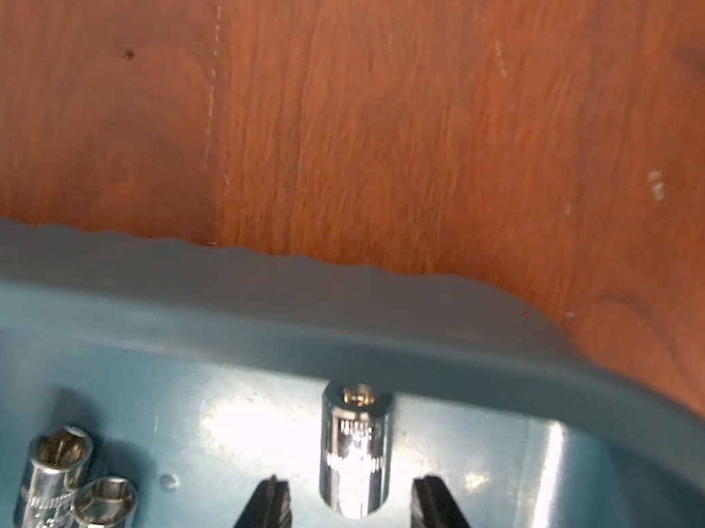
- Suppose a caption reads 'the short socket at (61, 448) appears on the right side of the chrome socket at (355, 409)'. Is the caption correct?
- no
- Which thirds line would the short socket at (61, 448) have to cross the centre of the frame to reach: left or right?
- right
